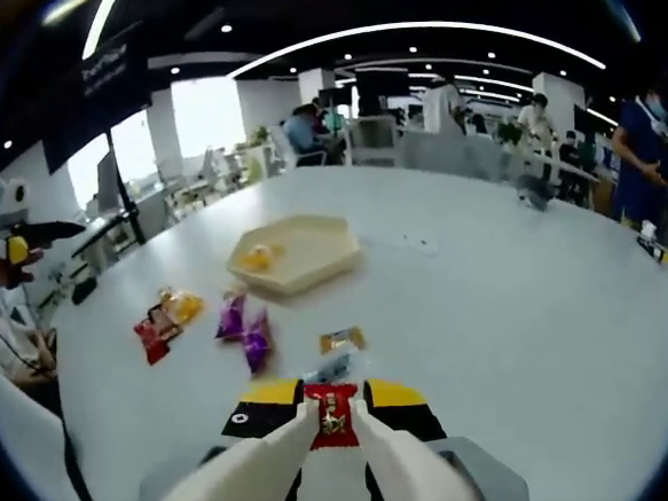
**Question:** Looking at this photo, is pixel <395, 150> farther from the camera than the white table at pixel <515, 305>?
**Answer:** Yep.

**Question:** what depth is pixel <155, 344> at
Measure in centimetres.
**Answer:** About 22.9 cm.

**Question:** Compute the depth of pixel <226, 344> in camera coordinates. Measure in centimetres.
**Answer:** About 24.6 cm.

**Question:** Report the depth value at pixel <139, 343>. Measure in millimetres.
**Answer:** About 246 mm.

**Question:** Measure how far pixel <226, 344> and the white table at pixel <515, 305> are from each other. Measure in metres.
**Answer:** About 0.360 m.

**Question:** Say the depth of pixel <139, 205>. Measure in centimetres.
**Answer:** About 155.8 cm.

